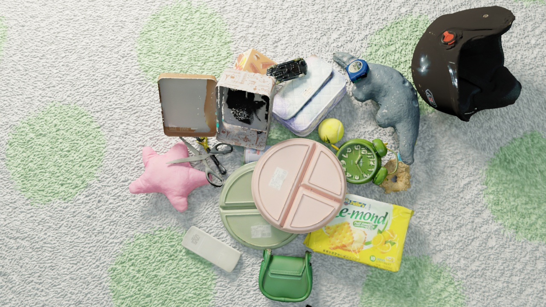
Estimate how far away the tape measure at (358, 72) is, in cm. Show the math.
Opposite edges: (348, 74), (368, 64)
Actual size parallel to the image plane ≈ 5.5 cm
Apparent size = √((368 - 348)² + (74 - 64)²) = 22 px
Focal length ≈ 390 px
Depth = focal length · actual size / apparent size = 390 · 5.5 / 22 = 97.5 cm
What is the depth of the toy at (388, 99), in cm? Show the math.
Opposite edges: (333, 53), (413, 159)
Actual size parallel to the image plane ≈ 33.5 cm
Apparent size = √((413 - 333)² + (159 - 53)²) = 133 px
Depth = focal length · actual size / apparent size = 390 · 33.5 / 133 = 98.2 cm
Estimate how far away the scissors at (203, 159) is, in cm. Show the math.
Opposite edges: (168, 161), (221, 187)
Actual size parallel to the image plane ≈ 14.6 cm
Apparent size = √((221 - 168)² + (187 - 161)²) = 59 px
Depth = focal length · actual size / apparent size = 390 · 14.6 / 59 = 96.5 cm
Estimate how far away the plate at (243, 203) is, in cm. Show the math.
Opposite edges: (235, 170), (279, 247)
Actual size parallel to the image plane ≈ 22.1 cm
Apparent size = √((279 - 235)² + (247 - 170)²) = 89 px
Depth = focal length · actual size / apparent size = 390 · 22.1 / 89 = 96.8 cm
